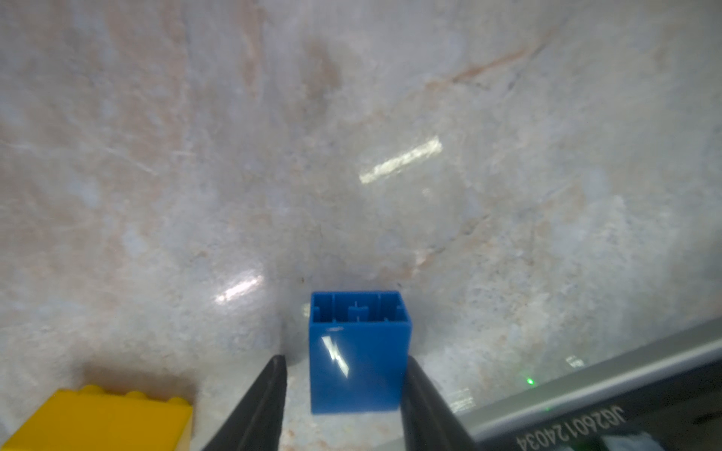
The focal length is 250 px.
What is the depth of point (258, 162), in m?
0.072
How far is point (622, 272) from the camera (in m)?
0.092
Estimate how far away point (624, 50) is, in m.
0.066
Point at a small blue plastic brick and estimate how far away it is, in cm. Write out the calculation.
Pixel: (372, 343)
Edge pixels: (309, 353), (407, 352)
Apparent span = sqrt((407 - 309)^2 + (353 - 352)^2) = 98 px
True span: about 3.0 cm
Distance from the camera = focal length * true span / apparent span = 250 * 3.0 / 98 = 7.7 cm
